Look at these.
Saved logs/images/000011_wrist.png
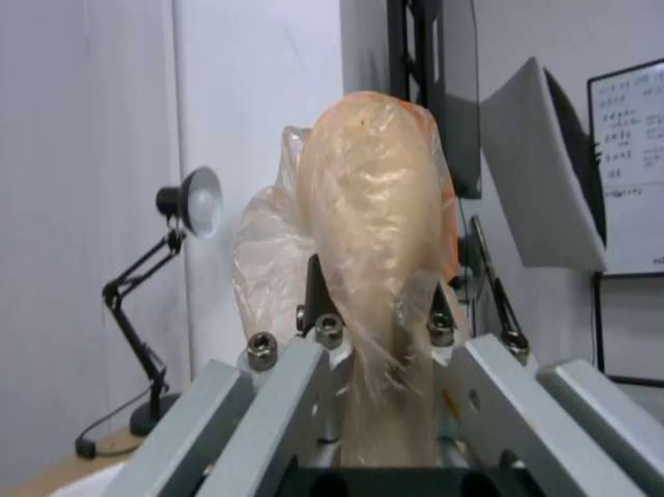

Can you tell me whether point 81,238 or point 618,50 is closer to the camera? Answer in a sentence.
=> Of point 618,50 and point 81,238, the one nearer the lens is point 81,238.
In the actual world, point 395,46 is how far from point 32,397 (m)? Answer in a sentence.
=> Point 32,397 lies at a distance from point 395,46 of about 1.27 m.
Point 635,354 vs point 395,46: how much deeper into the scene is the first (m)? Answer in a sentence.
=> Behind point 395,46, at a greater camera distance, sits point 635,354, by 1.54 m.
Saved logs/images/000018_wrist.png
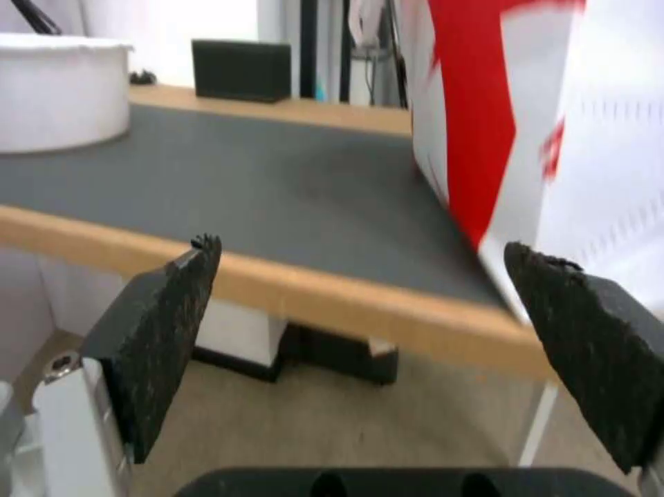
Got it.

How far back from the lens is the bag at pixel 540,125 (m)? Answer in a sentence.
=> The camera is separated from the bag at pixel 540,125 by 0.17 m.
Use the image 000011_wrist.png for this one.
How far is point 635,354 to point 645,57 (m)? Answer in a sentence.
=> A straight line from point 635,354 to point 645,57 would be 1.52 m long.
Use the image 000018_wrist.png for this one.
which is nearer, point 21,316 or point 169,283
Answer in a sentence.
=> Comparing point 21,316 with point 169,283, the nearer to the camera is point 169,283.
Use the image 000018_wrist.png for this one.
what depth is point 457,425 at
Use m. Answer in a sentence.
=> Point 457,425 sits 1.19 m from the camera.
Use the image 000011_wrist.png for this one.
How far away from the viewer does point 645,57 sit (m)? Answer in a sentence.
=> In camera coordinates, point 645,57 has a depth of 2.26 m.
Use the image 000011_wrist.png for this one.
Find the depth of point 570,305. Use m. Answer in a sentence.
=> The depth of point 570,305 is 2.49 m.
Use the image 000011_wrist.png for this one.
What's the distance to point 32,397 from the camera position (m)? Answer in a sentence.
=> Measured from the camera, point 32,397 is 1.00 m away.
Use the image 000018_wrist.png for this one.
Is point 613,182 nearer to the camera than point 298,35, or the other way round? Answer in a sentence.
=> Between point 298,35 and point 613,182, the one more in the foreground is point 613,182.
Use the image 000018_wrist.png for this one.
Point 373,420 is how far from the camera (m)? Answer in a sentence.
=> From the lens, point 373,420 is about 1.18 m away.
